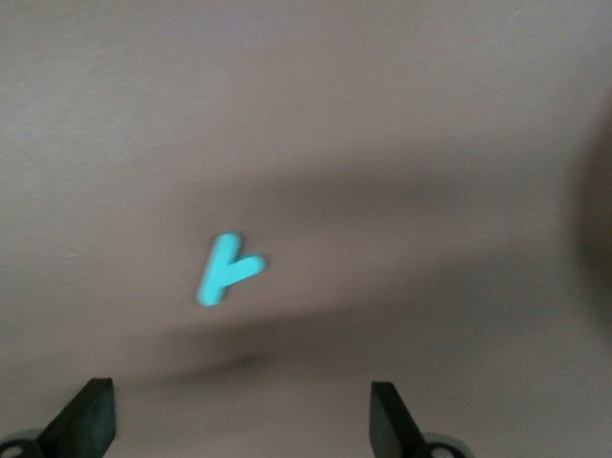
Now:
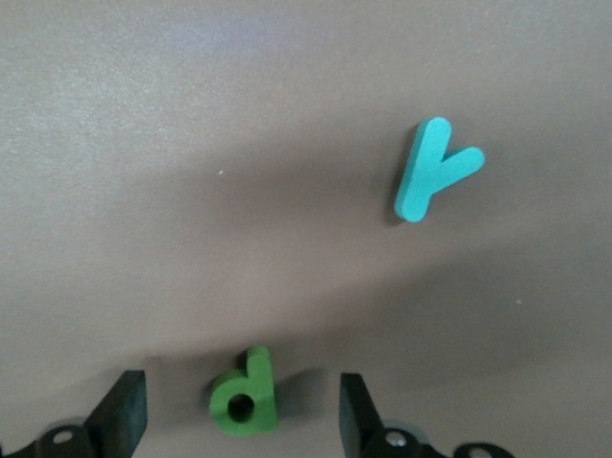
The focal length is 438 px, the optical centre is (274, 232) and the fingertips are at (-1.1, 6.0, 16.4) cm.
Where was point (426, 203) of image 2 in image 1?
[219, 292]
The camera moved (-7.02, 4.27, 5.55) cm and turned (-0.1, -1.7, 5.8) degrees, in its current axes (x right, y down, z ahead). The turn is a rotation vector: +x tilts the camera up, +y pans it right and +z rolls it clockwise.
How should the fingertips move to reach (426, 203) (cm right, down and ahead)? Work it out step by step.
In image 1: (219, 292)
Lens distortion: small
Without the rotation = (219, 292) rotated by (0.1, 1.7, -5.8) degrees = (238, 296)
Parallax in x = 238 - 426 = -188 px
Pixels from centre = 238 - 274 = -36 px
Depth = (focal length * move right - pixels from centre * move ahead) / parallax = (438 * (-7.02) - (-36) * 5.55) / (-188) = (-3074.76 - (-199.8)) / (-188) = -2874.96 / (-188) = 15.3 cm
Right of the camera = (x - centre x) * depth / focal length = (426 - 274) * 15.3 / 438 = 5.3 cm
Down from the camera = (y - centre y) * depth / focal length = (203 - 232) * 15.3 / 438 = -1.0 cm
Offset = (right, down, depth) - fingertips = (5.3, -1.0, 15.3) - (-1.1, 6.0, 16.4) = (6.4, -7.0, -1.1) cm
Would the fingertips close on that exact spot? no
